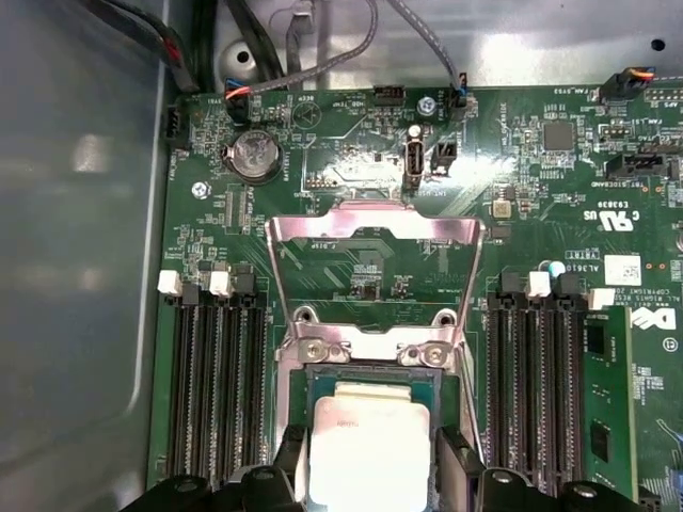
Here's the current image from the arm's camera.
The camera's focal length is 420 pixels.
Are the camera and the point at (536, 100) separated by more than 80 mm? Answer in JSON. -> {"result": true}
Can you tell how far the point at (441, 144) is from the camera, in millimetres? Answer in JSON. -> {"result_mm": 166}
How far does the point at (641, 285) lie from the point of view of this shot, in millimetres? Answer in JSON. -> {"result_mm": 160}
